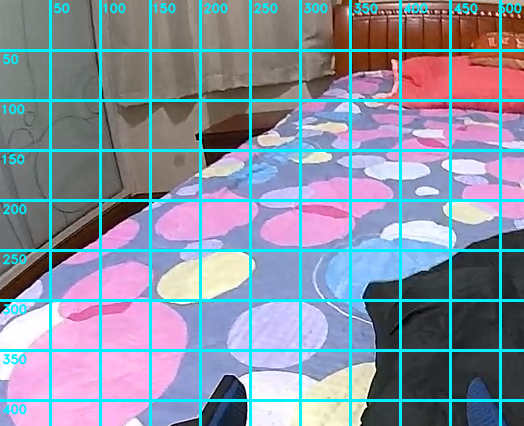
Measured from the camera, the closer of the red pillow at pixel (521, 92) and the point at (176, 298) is the point at (176, 298).
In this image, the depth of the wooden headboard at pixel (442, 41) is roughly 146 centimeters.
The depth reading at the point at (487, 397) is 8 centimeters.
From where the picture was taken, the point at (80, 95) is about 208 centimeters away.
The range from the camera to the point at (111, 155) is 234 centimeters.
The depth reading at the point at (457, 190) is 53 centimeters.
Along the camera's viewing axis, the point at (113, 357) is 31 centimeters out.
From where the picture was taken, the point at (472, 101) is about 109 centimeters away.
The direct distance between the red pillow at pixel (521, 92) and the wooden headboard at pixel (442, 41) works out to 54 centimeters.
